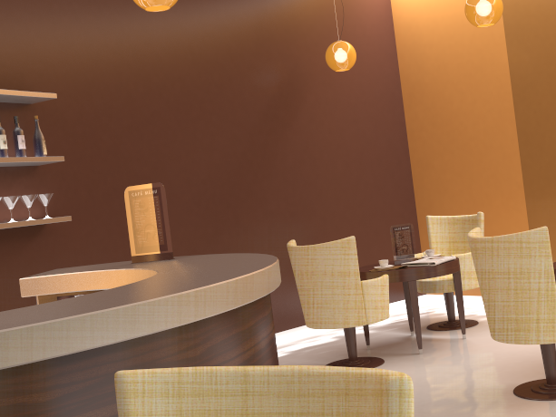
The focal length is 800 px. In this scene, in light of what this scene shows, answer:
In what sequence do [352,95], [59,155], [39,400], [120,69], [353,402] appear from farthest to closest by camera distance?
[352,95] → [120,69] → [59,155] → [39,400] → [353,402]

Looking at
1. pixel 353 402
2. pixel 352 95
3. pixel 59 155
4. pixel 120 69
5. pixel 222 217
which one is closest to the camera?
pixel 353 402

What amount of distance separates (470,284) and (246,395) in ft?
18.2

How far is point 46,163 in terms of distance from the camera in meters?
5.80

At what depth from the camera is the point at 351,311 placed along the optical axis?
5.90m

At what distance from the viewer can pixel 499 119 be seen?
7762mm

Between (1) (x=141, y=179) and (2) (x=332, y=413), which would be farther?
(1) (x=141, y=179)

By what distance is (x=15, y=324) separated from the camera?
7.24 feet

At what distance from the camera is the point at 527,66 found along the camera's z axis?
7416 millimetres

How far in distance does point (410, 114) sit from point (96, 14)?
3.74 metres

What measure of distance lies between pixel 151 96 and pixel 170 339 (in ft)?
15.0

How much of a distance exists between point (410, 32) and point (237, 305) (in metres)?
6.51

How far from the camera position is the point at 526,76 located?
24.4ft

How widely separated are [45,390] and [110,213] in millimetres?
4250

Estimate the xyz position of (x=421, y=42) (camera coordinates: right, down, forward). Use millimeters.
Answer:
(1539, -1790, 8523)

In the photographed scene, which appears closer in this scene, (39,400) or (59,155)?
(39,400)

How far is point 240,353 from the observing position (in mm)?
2840

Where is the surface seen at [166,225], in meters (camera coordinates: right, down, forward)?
(-0.59, 0.09, 4.32)

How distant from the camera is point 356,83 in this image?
27.8 ft

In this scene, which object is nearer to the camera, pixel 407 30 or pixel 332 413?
pixel 332 413

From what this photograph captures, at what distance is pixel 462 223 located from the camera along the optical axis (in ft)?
24.8

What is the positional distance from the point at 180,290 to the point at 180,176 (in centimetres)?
449

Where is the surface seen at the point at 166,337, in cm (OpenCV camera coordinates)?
(-34, 40, 251)
